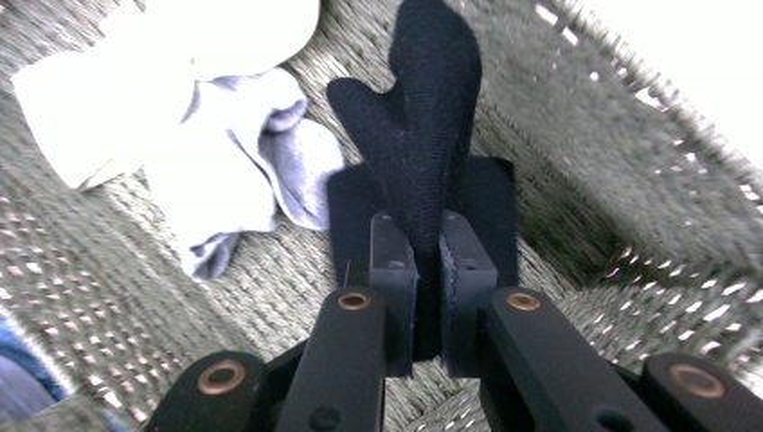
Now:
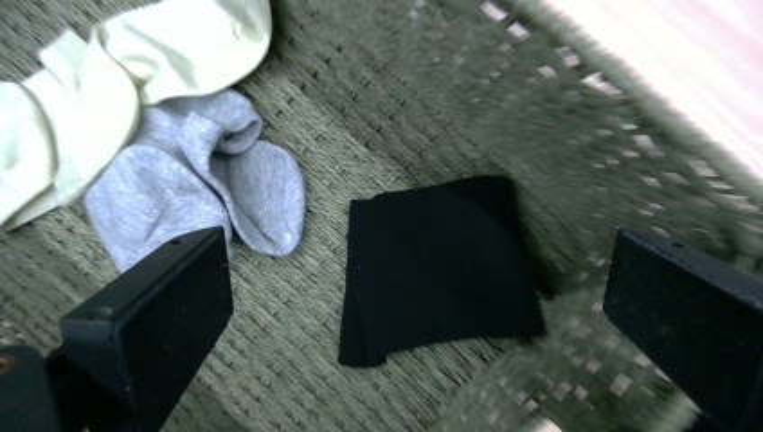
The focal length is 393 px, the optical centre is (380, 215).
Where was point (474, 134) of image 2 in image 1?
[517, 121]
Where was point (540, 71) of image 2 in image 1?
[591, 77]
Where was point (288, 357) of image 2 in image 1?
hidden
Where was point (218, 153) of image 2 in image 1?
[265, 132]
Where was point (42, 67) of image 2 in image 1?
[104, 38]
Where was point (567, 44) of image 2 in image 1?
[617, 57]
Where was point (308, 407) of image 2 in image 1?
hidden
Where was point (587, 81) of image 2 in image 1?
[638, 96]
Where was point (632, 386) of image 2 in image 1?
hidden
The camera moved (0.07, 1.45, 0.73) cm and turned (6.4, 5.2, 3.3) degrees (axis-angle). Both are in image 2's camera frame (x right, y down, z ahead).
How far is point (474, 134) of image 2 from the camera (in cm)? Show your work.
Same point in image 1: (517, 121)
Lens distortion: small
Corrected for the turn = (517, 121) rotated by (-6.4, -5.2, -3.3) degrees = (472, 162)
Shift in y = 162 - 134 = 28 px
Pixels from centre = 162 - 215 = -53 px
Depth = (focal length * move down - pixels from centre * move ahead) / shift = (393 * 1.45 - (-53) * 0.73) / 28 = (569.85 - (-38.69)) / 28 = 608.54 / 28 = 21.7 cm
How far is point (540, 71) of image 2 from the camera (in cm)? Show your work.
Same point in image 1: (591, 77)
Lens distortion: small
Corrected for the turn = (591, 77) rotated by (-6.4, -5.2, -3.3) degrees = (535, 119)
Shift in y = 119 - 71 = 48 px
Pixels from centre = 119 - 215 = -96 px
Depth = (focal length * move down - pixels from centre * move ahead) / shift = (393 * 1.45 - (-96) * 0.73) / 48 = (569.85 - (-70.08)) / 48 = 639.93 / 48 = 13.3 cm
